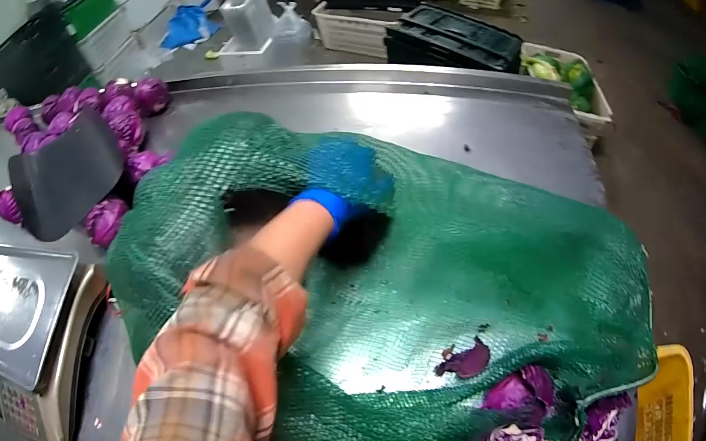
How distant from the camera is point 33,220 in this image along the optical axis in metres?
0.486

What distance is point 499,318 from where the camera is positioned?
485 millimetres

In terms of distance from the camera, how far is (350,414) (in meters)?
0.360

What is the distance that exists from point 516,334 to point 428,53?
1.312m

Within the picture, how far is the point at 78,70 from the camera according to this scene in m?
1.701

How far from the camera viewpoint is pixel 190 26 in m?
2.247

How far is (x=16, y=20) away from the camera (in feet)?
3.969

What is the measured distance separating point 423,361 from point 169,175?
0.393 m

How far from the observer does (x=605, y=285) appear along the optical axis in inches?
17.11

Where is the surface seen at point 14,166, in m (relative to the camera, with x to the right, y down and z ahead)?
(-0.695, -0.118, 0.524)

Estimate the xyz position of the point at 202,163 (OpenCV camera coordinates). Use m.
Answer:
(-0.164, -0.064, 0.379)

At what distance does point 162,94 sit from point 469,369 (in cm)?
83.7

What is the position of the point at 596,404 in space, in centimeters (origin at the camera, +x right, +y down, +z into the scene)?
(34.5, 24.1, 37.4)

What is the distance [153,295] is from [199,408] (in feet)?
0.603

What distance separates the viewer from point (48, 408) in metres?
0.355

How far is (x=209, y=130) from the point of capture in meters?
0.409

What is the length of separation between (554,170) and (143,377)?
2.308 feet
